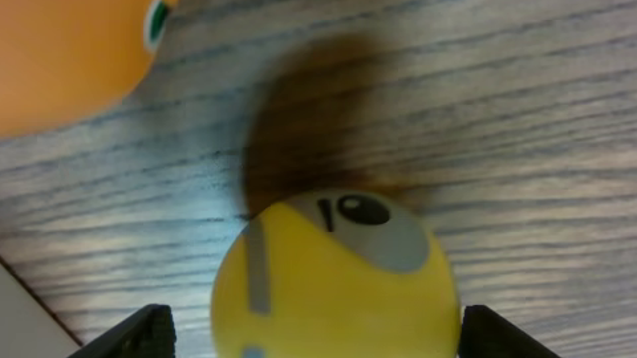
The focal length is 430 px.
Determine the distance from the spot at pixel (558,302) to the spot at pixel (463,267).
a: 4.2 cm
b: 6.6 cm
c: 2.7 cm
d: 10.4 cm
a
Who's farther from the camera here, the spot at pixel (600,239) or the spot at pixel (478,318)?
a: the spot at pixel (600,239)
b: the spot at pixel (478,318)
a
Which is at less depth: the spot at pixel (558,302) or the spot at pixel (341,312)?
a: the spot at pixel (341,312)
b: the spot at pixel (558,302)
a
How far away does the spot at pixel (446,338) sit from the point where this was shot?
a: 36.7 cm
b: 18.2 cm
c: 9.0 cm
c
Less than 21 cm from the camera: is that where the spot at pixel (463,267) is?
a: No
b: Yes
b
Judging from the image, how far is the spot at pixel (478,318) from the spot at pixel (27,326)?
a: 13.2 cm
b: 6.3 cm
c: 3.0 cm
a
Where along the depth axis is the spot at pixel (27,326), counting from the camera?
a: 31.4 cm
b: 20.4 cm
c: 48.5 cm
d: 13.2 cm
d
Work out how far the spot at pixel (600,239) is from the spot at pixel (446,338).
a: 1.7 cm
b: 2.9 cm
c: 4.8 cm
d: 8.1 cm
d
